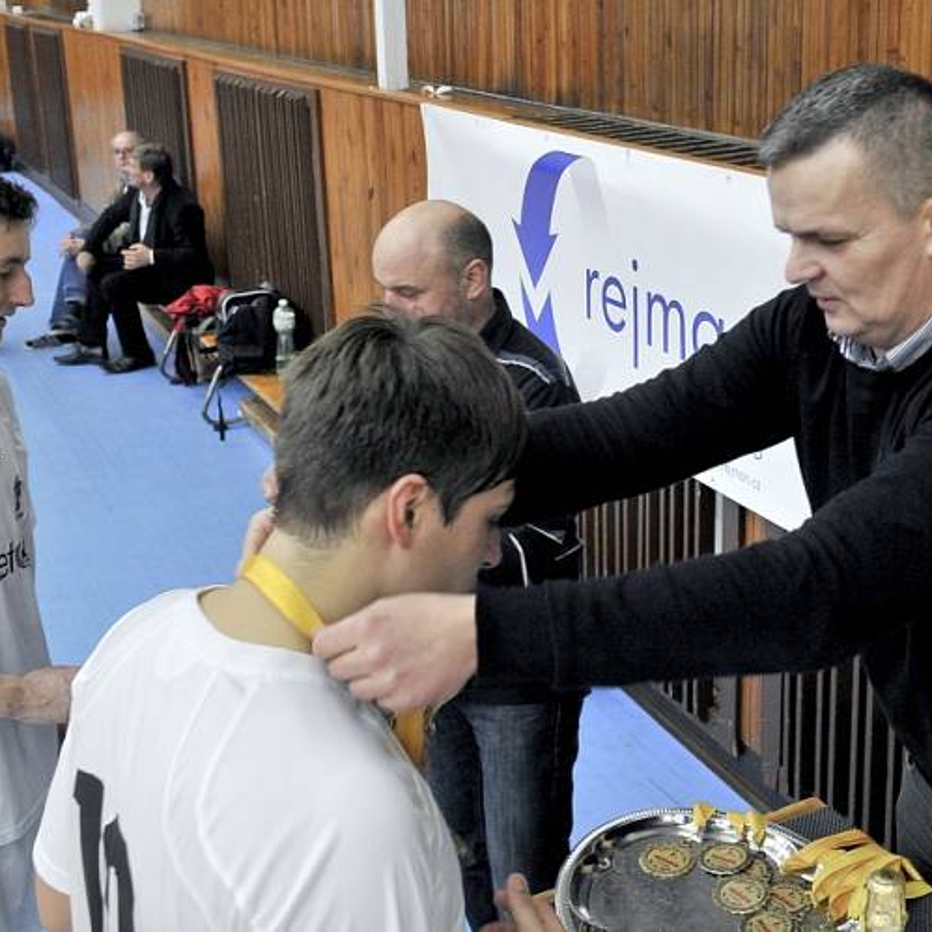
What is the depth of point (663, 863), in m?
2.232
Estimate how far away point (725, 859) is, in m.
2.230
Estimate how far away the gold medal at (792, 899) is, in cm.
213.6
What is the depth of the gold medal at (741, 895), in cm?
212.3
